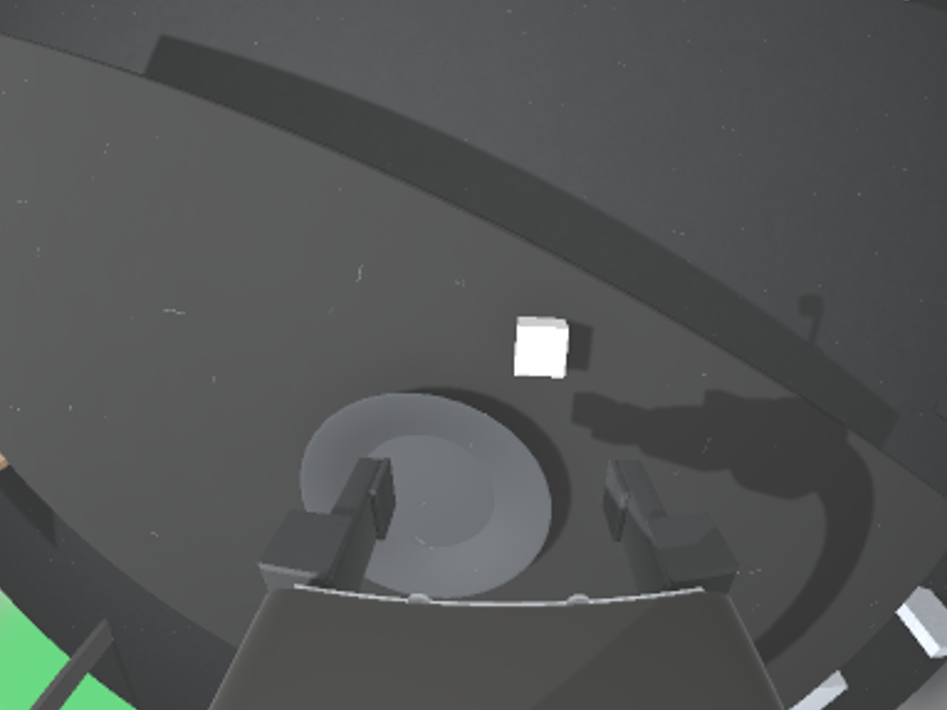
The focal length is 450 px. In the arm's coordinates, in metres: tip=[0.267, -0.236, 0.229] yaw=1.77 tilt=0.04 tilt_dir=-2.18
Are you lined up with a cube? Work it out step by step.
Cube: at (540, 347)
Where the gripper would land: (506, 365)
Gap right in the image ≈ 0.018 m
Gap up in the image ≈ 0.020 m
Image right, in the arm's axes = (cos(yaw), sin(yaw)) = (cos(1.77), sin(1.77)) = (-0.198, 0.980)
Image up, in the arm's axes = (-sin(yaw), cos(yaw)) = (-0.980, -0.198)
Move = gap right × image right + gap up × image up = 0.018 × (-0.198, 0.980) + 0.020 × (-0.980, -0.198) = (-0.023, 0.014) m
Target = tip + move = (0.267, -0.236) + (-0.023, 0.014) = (0.244, -0.222) m
Length of the move = √((-0.023)² + 0.014²) = 0.027 m
Lined up (within 0.02 m)? 0.027 ≥ 0.02, so no
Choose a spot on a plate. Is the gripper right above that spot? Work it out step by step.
Plate: at (443, 491)
Where the gripper would land: (506, 365)
Gap right in the image ≈ -0.042 m
Gap up in the image ≈ -0.091 m
Image right, in the arm's axes = (cos(yaw), sin(yaw)) = (cos(1.77), sin(1.77)) = (-0.198, 0.980)
Image up, in the arm's axes = (-sin(yaw), cos(yaw)) = (-0.980, -0.198)
Move = gap right × image right + gap up × image up = -0.042 × (-0.198, 0.980) + (-0.091) × (-0.980, -0.198) = (0.097, -0.023) m
Target = tip + move = (0.267, -0.236) + (0.097, -0.023) = (0.364, -0.259) m
Length of the move = √(0.097² + (-0.023)²) = 0.100 m
Lined up (within 0.02 m)? 0.100 ≥ 0.02, so no
